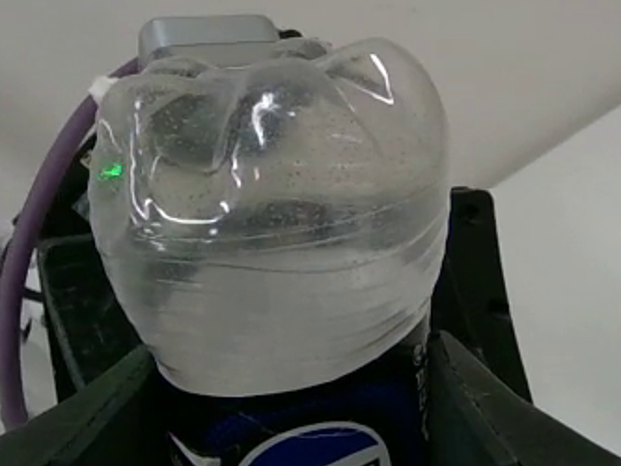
A string stretched from the surface at (124, 448) to the surface at (77, 166) would measure 206 millimetres.
The image puts the surface at (301, 418) at a depth of 114 millimetres.
When the surface at (77, 166) and the surface at (187, 319) are compared by camera distance, the farther is the surface at (77, 166).
From where the picture was taken, the surface at (372, 340) is about 117 millimetres away.
By my estimate, the surface at (75, 172) is 288 millimetres from the camera.
In camera coordinates, the surface at (508, 232) has a depth of 734 millimetres.
The estimated distance from the surface at (75, 172) to the surface at (301, 418) is 202 millimetres.
The z-distance from the camera to the surface at (124, 448) is 100 millimetres.
